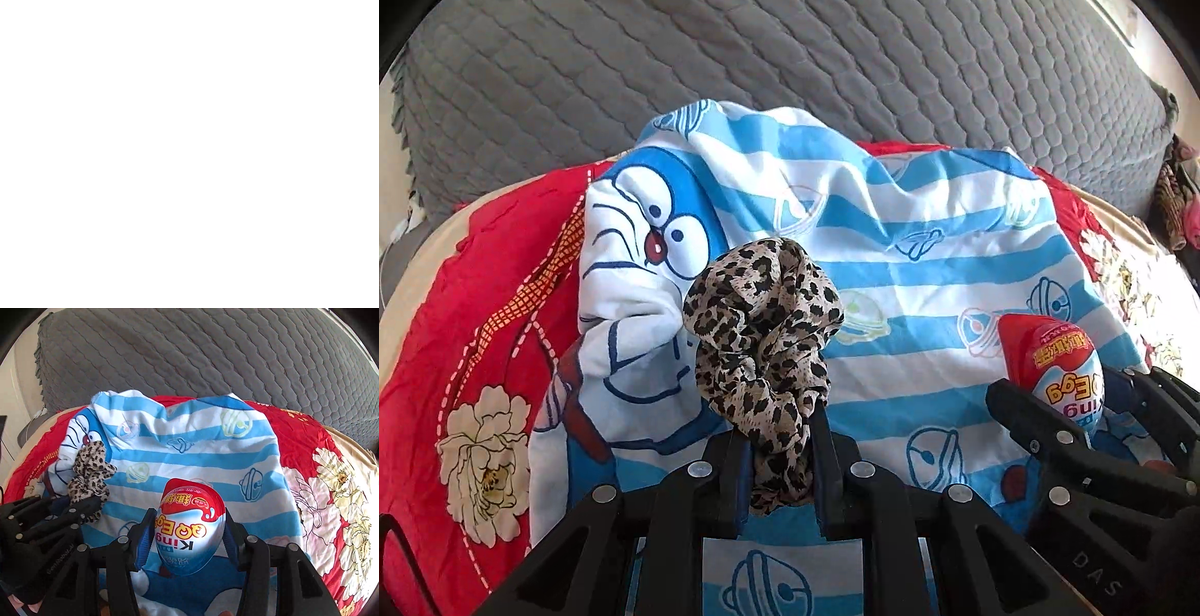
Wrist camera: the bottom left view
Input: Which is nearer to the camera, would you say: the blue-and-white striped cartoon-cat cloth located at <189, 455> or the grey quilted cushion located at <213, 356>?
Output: blue-and-white striped cartoon-cat cloth
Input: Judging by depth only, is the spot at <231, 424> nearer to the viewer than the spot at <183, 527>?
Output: No
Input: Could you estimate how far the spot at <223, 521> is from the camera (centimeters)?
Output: 9.4
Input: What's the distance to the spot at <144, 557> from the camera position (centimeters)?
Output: 7.6
